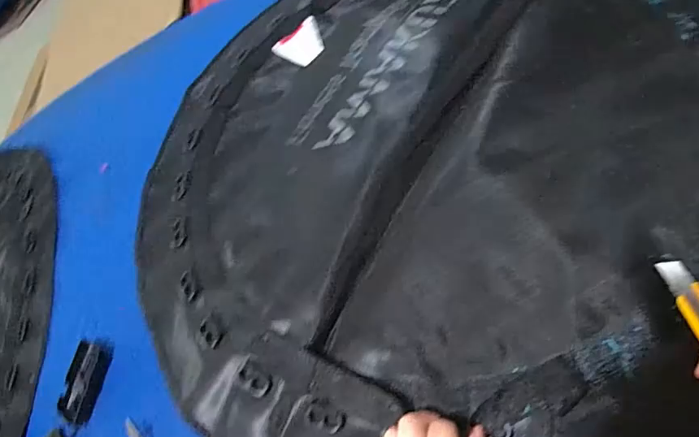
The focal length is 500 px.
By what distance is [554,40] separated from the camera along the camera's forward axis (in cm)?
58.6

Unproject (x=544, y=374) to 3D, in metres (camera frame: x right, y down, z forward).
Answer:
(0.169, 0.138, 0.400)

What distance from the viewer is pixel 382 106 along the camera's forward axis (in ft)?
1.973

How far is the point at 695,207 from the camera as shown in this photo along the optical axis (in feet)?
1.402

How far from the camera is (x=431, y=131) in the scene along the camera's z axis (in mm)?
576

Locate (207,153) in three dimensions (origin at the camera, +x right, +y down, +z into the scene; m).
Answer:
(-0.202, -0.094, 0.679)

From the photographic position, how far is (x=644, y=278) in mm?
412

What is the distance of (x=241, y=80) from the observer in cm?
73.7

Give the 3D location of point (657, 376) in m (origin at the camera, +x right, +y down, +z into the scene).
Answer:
(0.268, 0.138, 0.364)

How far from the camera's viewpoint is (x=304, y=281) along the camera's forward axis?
1.703 ft

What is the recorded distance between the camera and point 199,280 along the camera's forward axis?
1.886ft

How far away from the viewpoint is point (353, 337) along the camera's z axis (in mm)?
476
